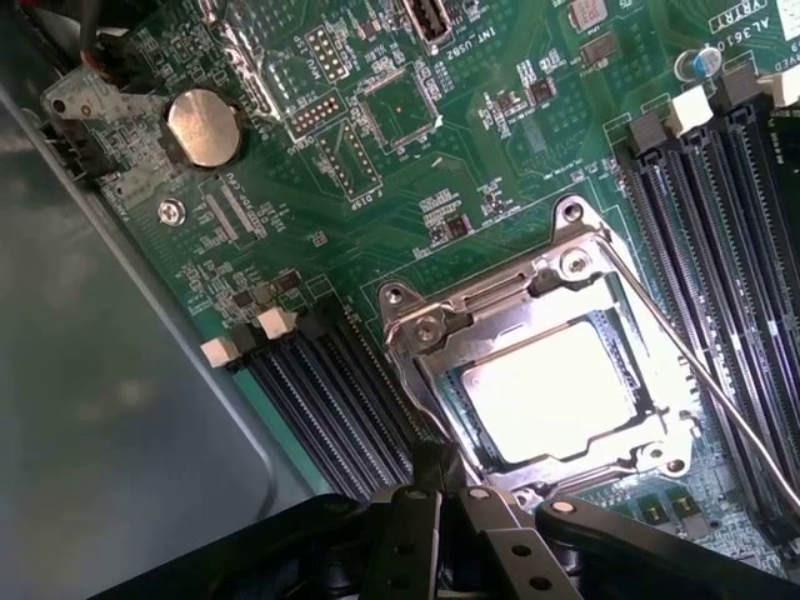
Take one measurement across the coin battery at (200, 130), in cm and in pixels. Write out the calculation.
Real size ~ 1.8 cm
Opposite edges: (177, 144), (234, 111)
Size in pixels = sqrt((234 - 177)**2 + (144 - 111)**2) = 66 px
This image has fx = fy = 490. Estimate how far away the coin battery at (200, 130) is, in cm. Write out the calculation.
Distance = focal length * real size / size in pixels = 490 * 1.8 / 66 = 13.4 cm
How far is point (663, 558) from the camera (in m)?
0.08
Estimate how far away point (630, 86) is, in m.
0.12
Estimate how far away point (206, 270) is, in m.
0.15
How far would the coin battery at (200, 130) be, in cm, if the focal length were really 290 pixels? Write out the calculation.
Distance = focal length * real size / size in pixels = 290 * 1.8 / 66 = 7.9 cm
